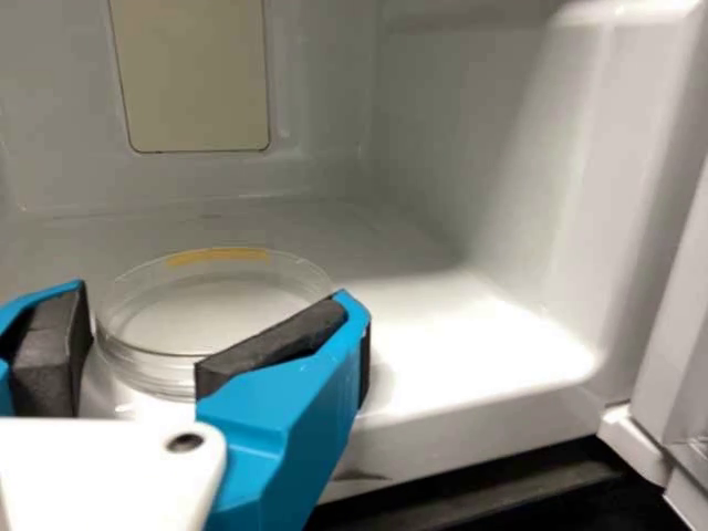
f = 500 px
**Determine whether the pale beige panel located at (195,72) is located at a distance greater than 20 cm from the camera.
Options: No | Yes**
Yes

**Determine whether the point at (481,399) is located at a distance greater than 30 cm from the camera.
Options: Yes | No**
No

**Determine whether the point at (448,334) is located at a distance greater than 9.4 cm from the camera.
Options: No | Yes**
Yes

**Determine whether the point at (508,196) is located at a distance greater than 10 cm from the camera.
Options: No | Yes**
Yes

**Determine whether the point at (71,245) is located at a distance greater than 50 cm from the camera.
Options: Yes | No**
No

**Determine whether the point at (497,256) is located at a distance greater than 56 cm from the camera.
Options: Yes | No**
No

